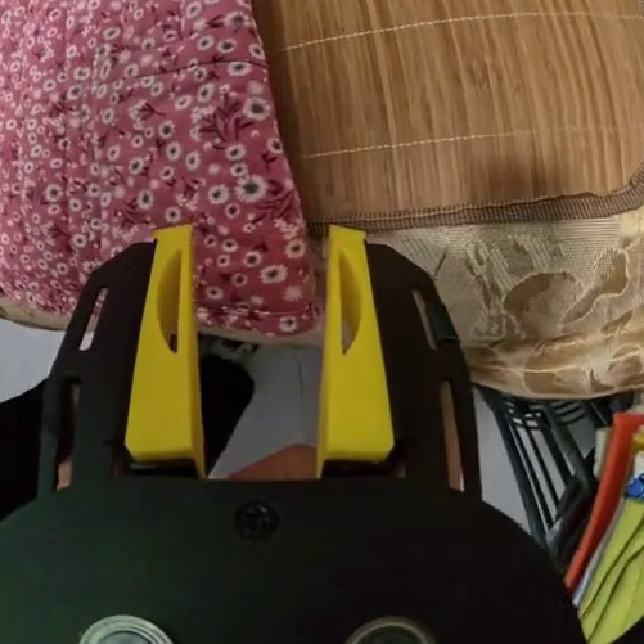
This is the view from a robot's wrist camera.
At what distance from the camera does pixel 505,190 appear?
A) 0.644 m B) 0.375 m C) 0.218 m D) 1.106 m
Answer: C) 0.218 m
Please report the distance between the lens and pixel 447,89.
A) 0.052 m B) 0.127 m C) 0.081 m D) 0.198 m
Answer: D) 0.198 m
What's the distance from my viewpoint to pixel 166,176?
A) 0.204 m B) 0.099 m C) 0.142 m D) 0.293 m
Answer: A) 0.204 m
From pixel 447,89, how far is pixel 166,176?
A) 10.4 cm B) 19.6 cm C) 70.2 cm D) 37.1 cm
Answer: B) 19.6 cm
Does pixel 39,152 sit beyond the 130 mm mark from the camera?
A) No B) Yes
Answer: B) Yes
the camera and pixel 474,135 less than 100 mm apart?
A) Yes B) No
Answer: B) No
